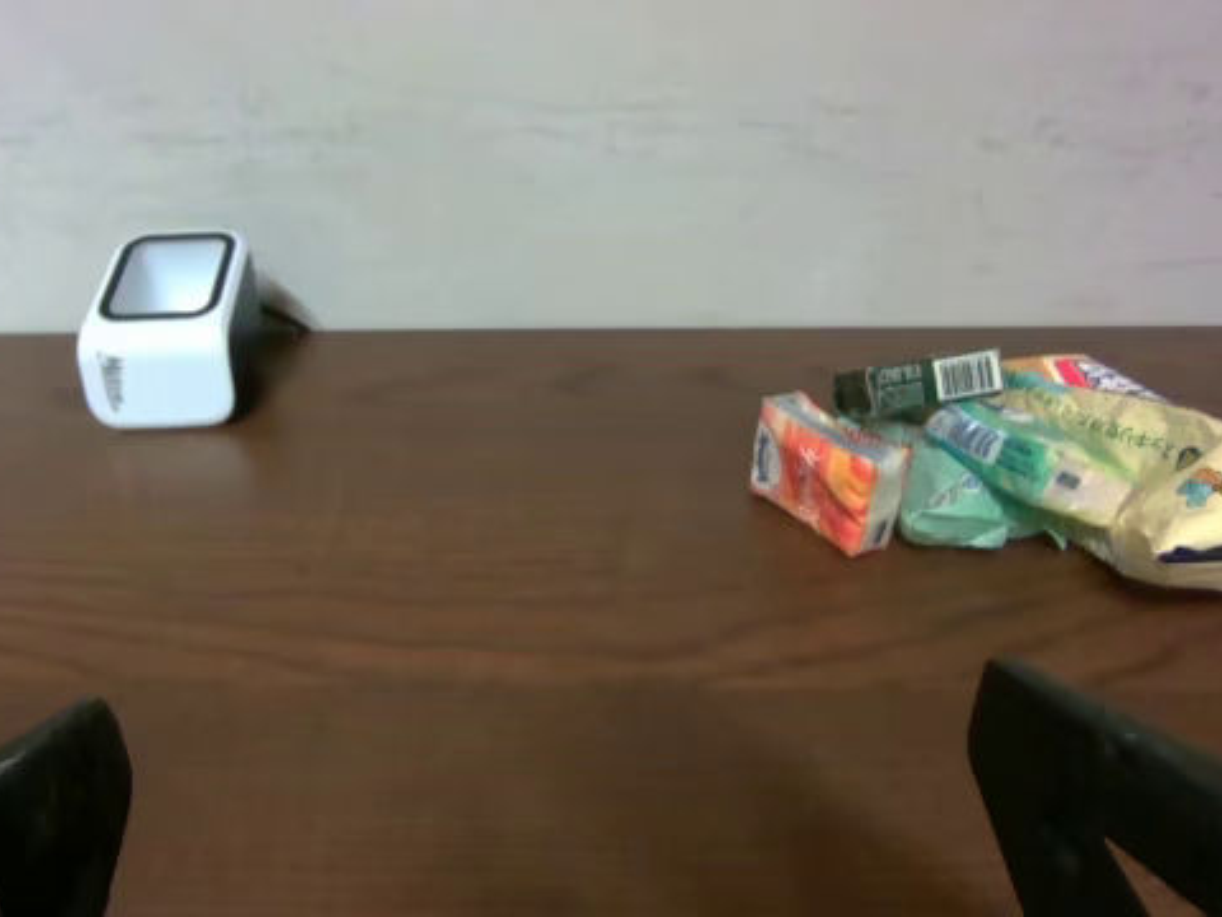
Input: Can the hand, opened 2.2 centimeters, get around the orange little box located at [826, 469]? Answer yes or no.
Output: no
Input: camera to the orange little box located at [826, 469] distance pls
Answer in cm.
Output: The depth is 36.8 centimeters.
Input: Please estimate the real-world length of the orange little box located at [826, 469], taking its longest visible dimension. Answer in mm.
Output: 72 millimeters end to end.
